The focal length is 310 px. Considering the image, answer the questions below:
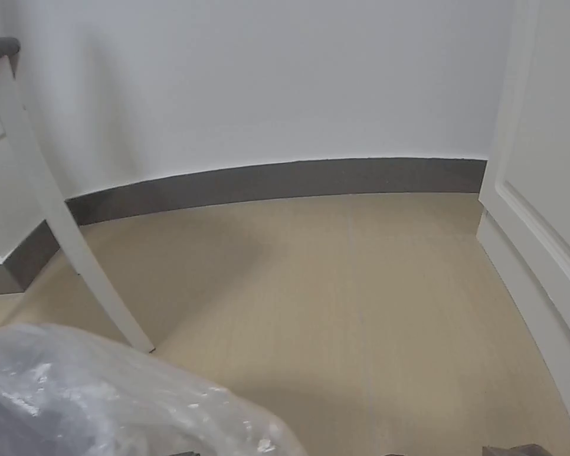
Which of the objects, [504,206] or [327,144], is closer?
[504,206]

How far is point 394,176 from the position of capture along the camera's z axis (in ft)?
2.43

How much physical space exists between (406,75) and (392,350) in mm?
568

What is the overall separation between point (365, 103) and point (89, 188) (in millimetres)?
761

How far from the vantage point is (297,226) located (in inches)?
26.67

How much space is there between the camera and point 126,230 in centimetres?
80.2

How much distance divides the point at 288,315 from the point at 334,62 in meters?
0.52

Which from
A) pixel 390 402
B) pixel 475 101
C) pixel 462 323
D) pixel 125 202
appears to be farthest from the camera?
pixel 125 202

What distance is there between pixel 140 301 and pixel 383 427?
0.47 metres

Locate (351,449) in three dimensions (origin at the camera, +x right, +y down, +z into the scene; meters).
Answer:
(0.067, 0.238, 0.270)

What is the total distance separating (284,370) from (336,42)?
0.63 m

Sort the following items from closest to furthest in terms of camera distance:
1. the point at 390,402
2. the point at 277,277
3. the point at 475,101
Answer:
the point at 390,402 < the point at 277,277 < the point at 475,101

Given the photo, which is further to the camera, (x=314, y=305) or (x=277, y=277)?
(x=277, y=277)

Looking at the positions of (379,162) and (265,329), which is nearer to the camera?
(265,329)

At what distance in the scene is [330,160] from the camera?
29.16 inches

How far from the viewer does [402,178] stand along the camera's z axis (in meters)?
0.74

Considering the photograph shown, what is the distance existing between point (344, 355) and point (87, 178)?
839 millimetres

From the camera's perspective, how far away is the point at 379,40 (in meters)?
0.59

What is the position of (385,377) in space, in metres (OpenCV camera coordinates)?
(0.125, 0.186, 0.339)

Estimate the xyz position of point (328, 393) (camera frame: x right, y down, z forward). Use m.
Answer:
(0.050, 0.201, 0.335)

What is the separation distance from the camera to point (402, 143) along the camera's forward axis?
0.70 m

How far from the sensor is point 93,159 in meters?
0.79

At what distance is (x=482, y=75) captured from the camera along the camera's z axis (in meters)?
0.58
